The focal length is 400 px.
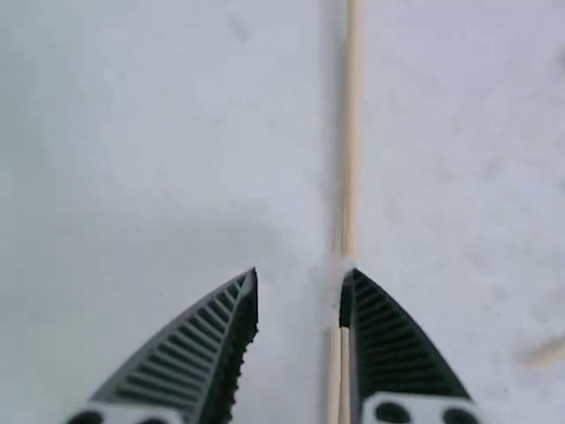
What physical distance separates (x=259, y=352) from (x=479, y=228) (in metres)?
0.11

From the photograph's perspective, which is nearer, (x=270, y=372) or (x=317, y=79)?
(x=317, y=79)

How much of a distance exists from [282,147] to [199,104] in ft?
0.12

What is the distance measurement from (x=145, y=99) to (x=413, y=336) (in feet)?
0.43

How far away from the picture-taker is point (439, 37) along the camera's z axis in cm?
14.1

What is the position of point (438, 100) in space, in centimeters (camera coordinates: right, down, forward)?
(5.7, -4.1, 14.6)

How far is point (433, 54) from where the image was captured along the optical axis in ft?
0.47

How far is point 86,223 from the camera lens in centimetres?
18.0

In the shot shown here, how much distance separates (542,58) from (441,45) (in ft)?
0.11

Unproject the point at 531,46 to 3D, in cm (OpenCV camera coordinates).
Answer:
(8.5, -5.7, 13.7)

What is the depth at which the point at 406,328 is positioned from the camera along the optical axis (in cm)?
9.9

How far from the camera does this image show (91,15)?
156mm

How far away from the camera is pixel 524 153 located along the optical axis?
147mm

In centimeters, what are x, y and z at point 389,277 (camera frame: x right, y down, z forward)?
(4.4, 2.7, 16.7)

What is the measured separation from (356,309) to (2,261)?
17.6 centimetres

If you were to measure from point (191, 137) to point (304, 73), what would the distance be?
5.2 centimetres

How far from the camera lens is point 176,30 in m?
0.15

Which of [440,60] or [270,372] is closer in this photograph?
[440,60]

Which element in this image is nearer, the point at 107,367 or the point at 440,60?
the point at 440,60

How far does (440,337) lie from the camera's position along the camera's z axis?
171mm

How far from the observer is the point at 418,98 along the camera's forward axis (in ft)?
0.48
